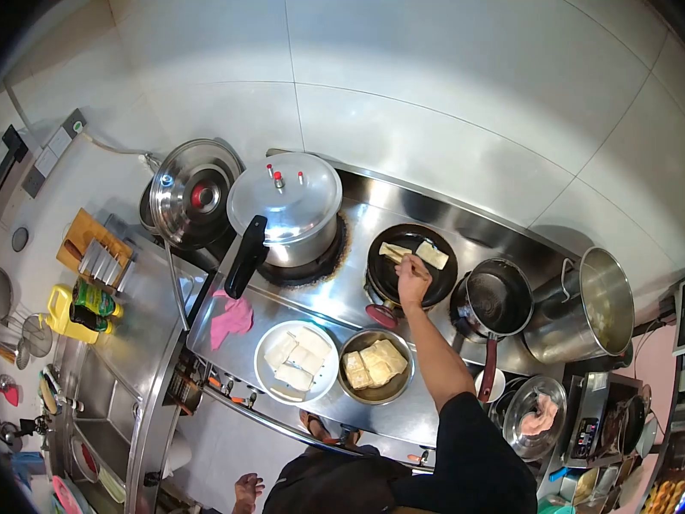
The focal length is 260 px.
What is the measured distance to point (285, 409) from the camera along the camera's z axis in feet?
4.260

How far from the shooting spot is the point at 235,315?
2.545ft

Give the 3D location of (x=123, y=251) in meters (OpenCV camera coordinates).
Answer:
(-0.876, -0.033, 0.777)

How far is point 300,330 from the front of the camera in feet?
2.269

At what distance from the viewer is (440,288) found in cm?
71.6

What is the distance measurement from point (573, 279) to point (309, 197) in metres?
0.729

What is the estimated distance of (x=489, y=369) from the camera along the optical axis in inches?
21.22

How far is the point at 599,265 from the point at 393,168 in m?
0.754

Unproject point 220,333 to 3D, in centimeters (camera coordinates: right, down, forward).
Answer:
(-40.0, 24.5, 76.3)

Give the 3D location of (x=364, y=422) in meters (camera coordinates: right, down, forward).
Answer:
(0.059, 0.487, 0.665)

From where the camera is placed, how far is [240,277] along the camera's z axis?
0.558 meters

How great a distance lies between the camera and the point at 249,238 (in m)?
0.567

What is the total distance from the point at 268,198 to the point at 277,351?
404mm

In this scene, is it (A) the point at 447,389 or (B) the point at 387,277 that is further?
(B) the point at 387,277

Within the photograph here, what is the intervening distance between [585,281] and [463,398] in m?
0.545

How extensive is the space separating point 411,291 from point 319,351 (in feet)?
0.970

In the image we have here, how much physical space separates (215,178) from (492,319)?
3.567 ft

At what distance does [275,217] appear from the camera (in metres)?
0.624

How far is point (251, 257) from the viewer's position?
0.576 metres
